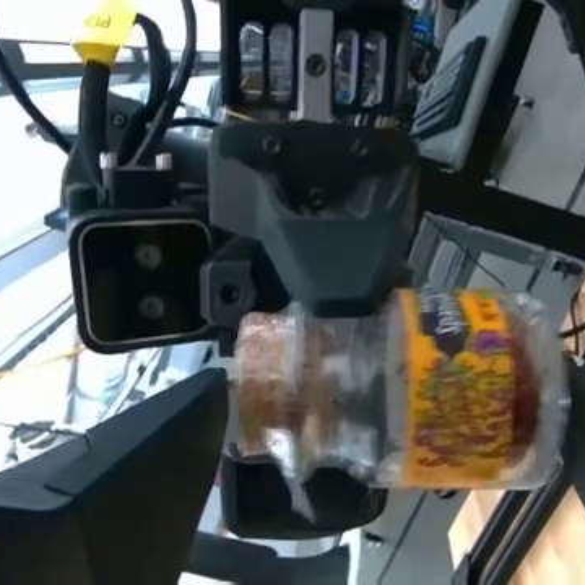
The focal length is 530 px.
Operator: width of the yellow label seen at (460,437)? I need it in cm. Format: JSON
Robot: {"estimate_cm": 2}
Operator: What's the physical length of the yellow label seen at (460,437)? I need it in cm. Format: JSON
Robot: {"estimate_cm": 4}
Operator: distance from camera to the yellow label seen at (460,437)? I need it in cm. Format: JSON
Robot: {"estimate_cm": 9}
